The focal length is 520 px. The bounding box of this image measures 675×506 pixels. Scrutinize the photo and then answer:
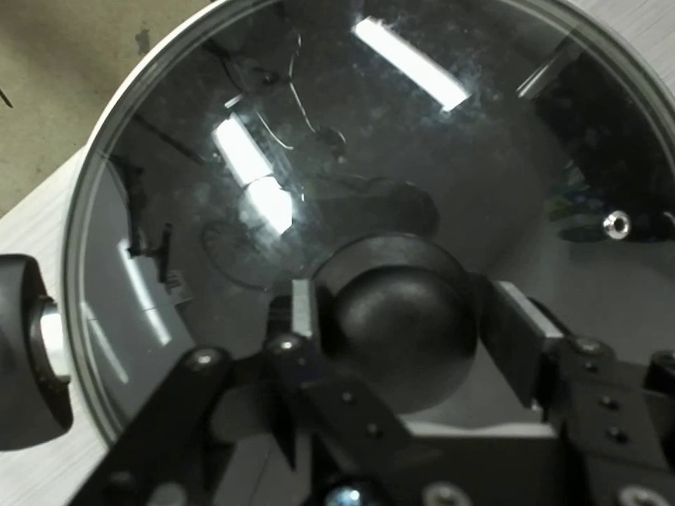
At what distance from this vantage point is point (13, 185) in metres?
1.232

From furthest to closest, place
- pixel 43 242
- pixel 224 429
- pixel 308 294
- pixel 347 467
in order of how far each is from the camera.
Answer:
pixel 43 242, pixel 308 294, pixel 224 429, pixel 347 467

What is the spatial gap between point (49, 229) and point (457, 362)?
0.880 ft

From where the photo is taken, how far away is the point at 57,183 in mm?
308

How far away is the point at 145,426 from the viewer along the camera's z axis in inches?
3.63

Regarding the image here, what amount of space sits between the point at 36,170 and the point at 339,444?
1381 mm

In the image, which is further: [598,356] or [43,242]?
[43,242]

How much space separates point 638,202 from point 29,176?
135.8cm

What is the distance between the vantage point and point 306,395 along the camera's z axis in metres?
0.099

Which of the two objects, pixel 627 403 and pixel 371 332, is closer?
pixel 627 403

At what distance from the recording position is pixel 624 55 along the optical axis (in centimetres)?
18.9

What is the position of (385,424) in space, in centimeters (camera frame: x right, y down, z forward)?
(0.8, 3.0, 9.0)

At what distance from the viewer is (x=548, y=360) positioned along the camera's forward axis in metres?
0.133

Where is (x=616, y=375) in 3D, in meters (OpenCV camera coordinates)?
(0.060, 0.027, 0.116)

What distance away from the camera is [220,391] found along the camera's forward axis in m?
0.105

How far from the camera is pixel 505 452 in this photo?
94mm

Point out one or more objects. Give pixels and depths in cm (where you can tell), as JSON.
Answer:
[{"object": "knob", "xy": [406, 351], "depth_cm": 15.6}, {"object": "glass lid", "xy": [402, 169]}]

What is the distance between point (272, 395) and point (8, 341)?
0.162 meters
